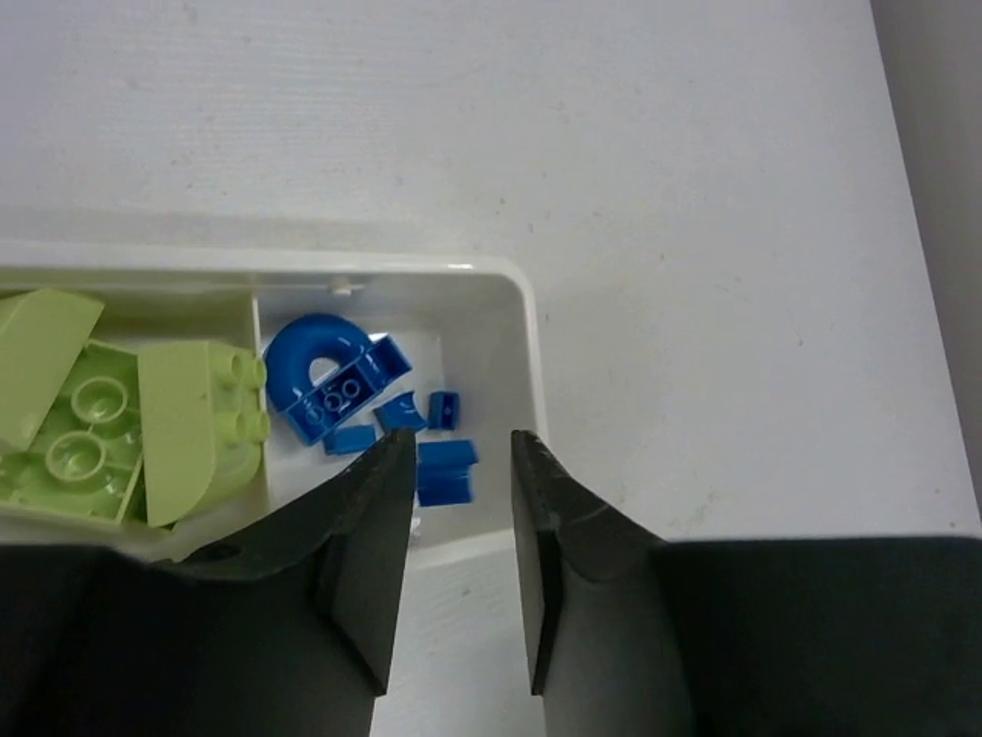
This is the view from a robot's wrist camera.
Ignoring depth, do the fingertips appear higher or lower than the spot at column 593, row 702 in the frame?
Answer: Higher
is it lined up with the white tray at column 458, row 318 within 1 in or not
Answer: No
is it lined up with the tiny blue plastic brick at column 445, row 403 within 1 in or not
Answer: No
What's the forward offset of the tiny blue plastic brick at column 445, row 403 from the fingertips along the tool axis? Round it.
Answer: Roughly 3 in
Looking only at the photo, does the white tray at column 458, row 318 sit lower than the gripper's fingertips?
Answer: No
